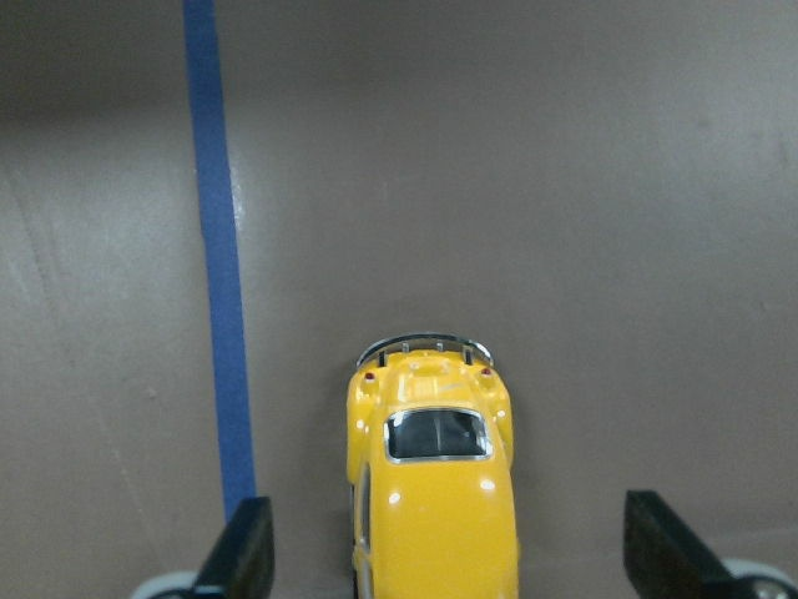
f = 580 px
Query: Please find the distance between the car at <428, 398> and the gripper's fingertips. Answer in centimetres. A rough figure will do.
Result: About 3 centimetres.
